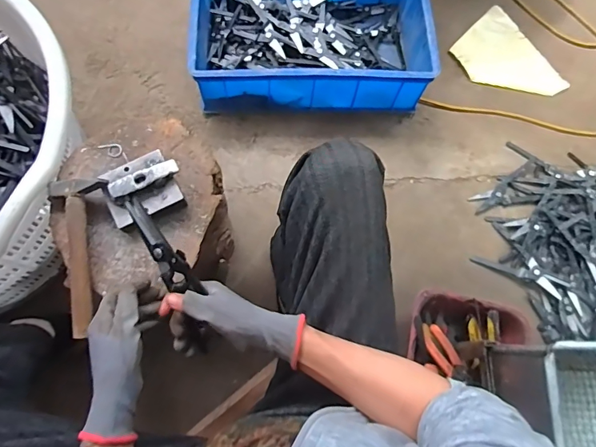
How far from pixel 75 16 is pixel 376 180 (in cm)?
102.6

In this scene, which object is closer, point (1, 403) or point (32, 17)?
point (1, 403)

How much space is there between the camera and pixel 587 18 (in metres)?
1.131

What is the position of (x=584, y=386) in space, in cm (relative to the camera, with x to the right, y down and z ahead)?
(42.9, 24.2, 65.4)

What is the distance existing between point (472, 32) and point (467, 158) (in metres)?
0.383

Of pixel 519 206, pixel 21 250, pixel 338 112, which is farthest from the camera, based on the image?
pixel 338 112

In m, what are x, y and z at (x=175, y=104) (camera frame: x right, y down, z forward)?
(-0.299, -0.292, 1.022)

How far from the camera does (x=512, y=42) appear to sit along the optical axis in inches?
43.14

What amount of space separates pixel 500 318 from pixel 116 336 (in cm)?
68.7

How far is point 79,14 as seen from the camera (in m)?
1.082

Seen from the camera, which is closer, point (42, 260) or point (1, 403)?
point (1, 403)

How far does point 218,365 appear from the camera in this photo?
0.844 meters

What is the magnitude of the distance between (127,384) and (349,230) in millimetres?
284

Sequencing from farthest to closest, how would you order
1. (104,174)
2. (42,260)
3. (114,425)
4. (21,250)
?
(42,260) > (21,250) > (104,174) > (114,425)

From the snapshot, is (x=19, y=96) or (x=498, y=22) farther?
(x=498, y=22)

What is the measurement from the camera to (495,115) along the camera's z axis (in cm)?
102.8

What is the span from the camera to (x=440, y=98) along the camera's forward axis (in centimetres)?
105.0

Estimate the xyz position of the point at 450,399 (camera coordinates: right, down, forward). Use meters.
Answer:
(0.134, 0.154, 0.384)

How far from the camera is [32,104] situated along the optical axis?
0.787m

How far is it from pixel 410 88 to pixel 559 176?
0.393 metres

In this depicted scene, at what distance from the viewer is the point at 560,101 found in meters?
1.046

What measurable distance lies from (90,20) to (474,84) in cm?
100.0

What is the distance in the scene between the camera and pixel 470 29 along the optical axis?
1113 mm
